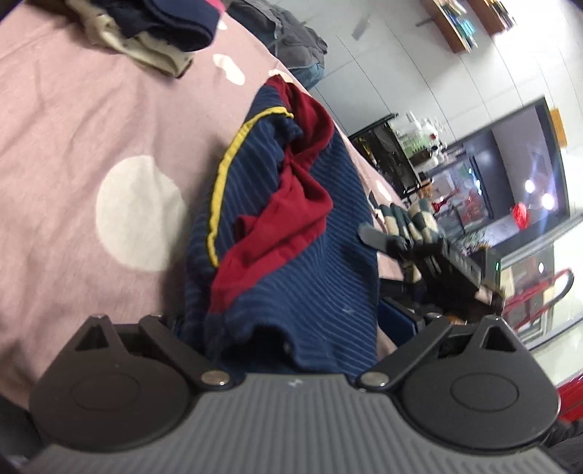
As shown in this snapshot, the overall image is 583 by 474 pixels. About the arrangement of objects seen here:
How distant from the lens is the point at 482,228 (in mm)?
3441

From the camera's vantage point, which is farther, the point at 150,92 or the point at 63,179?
the point at 150,92

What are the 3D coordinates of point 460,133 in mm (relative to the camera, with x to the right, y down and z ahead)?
(1066, -652, 1395)

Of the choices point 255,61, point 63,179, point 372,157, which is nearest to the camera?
point 63,179

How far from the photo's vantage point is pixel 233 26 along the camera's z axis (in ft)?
1.513

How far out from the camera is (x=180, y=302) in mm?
152

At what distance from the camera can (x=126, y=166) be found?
0.152 meters

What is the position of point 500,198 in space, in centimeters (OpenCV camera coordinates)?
(310.5, -55.5, 317.0)

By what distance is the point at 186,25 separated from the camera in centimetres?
18.9

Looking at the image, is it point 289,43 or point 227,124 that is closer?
point 227,124

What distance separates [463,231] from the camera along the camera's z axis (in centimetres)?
355.7

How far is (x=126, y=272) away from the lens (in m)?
0.130

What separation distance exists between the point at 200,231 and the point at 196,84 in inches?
8.52

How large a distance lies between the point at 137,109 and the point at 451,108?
1.752 meters

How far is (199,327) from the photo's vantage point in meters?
0.119

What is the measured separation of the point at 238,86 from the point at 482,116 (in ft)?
5.536

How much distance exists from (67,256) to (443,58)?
1.863m

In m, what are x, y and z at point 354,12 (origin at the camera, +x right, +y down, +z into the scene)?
(0.376, -1.360, 1.200)

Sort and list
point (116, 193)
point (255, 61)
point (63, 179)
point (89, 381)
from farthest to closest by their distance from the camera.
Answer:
point (255, 61), point (116, 193), point (63, 179), point (89, 381)

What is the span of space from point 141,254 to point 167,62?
208 millimetres

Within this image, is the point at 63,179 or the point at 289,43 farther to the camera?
the point at 289,43

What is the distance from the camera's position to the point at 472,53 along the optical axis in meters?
1.114

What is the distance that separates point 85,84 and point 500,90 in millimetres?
1983
